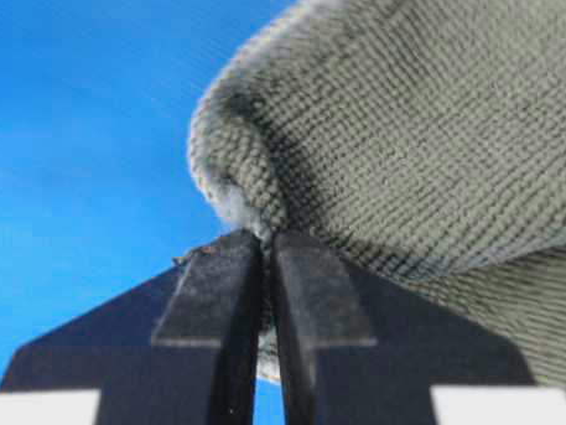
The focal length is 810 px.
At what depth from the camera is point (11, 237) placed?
19.6cm

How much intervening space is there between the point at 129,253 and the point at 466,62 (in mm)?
89

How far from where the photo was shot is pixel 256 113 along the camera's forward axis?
17.0 centimetres

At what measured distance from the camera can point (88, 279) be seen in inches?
7.66

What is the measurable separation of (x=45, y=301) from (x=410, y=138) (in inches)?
3.83

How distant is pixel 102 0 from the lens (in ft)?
0.585

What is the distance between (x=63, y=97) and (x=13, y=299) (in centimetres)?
5.3

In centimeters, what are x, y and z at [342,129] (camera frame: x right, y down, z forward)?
(1.3, -1.8, 17.2)

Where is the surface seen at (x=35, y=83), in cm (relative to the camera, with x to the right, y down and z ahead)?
(-5.8, -3.0, 18.6)

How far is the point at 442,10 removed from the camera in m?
0.172

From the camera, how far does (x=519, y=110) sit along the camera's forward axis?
17.0cm

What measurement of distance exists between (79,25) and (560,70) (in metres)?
0.105

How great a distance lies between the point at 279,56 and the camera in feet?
0.561

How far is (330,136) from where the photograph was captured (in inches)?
6.77

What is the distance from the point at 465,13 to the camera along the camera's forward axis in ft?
0.563

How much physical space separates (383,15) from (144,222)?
72 mm

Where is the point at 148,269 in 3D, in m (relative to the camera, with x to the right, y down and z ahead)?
(-0.032, 0.014, 0.192)

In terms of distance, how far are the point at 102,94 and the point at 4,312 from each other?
0.202 ft
